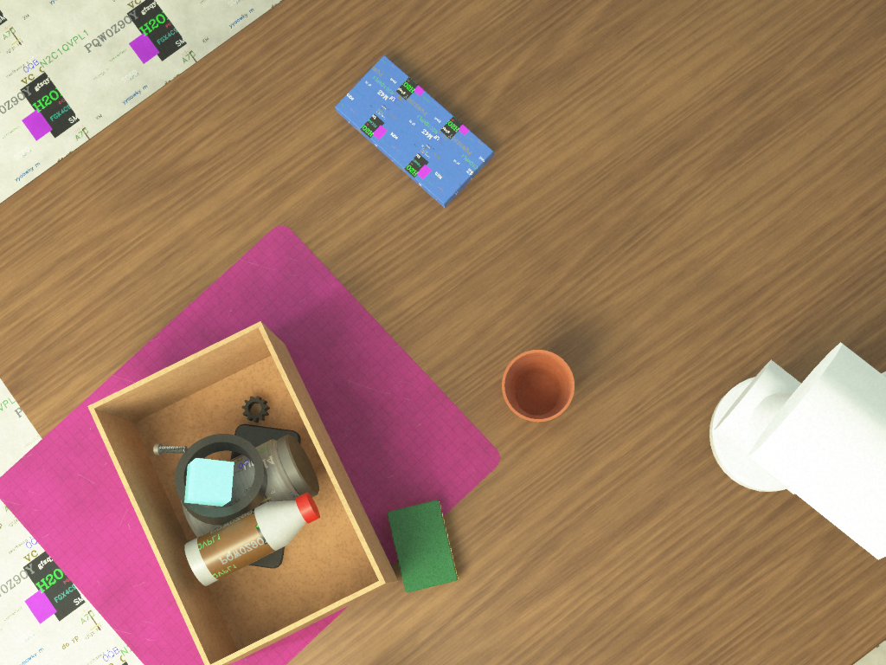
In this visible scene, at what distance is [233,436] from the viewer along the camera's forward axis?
1.625 meters

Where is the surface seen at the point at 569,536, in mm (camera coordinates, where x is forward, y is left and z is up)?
(1700, -142, -229)

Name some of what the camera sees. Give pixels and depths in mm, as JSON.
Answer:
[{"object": "bolt", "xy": [161, 448], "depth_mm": 1622}, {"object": "bottle", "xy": [248, 538], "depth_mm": 1565}]

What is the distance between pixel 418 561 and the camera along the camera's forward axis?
1.679 m

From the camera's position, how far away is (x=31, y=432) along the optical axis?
2409 millimetres

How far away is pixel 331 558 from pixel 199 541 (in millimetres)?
184

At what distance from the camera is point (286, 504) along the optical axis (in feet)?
5.177

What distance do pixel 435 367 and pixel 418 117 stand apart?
0.957 feet

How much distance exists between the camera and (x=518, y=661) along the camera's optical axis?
5.518ft

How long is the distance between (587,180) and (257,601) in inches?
24.09

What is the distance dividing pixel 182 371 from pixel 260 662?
0.346 meters

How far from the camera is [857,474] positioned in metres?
0.953

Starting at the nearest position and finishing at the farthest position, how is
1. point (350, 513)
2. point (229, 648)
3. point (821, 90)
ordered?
1. point (350, 513)
2. point (229, 648)
3. point (821, 90)

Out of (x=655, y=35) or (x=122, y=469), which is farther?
(x=655, y=35)

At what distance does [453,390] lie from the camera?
5.678ft

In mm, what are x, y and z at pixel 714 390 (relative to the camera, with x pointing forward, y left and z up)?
(1717, -308, -66)

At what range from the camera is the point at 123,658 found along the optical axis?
234.9 centimetres

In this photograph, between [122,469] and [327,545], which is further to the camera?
[327,545]
